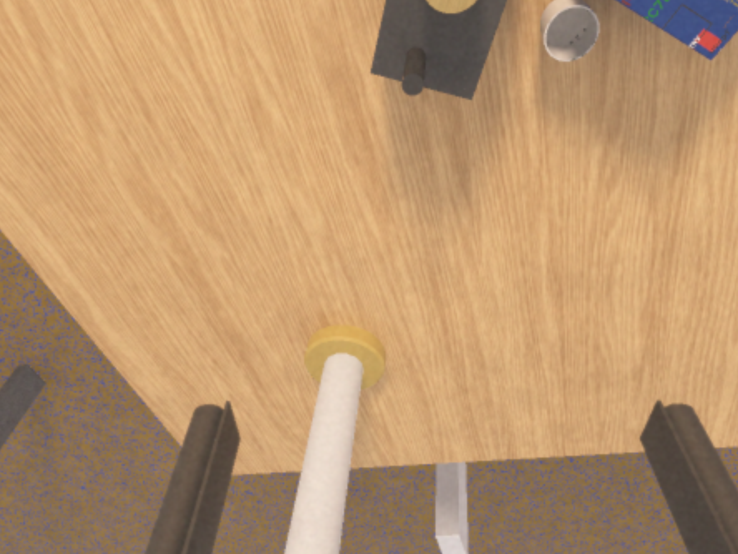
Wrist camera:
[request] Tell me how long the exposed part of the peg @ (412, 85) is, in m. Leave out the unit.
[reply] 0.044
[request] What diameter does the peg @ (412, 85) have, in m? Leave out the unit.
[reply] 0.012
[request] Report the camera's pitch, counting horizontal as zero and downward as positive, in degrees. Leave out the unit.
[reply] 50
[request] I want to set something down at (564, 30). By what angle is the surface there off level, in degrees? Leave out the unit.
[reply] 0
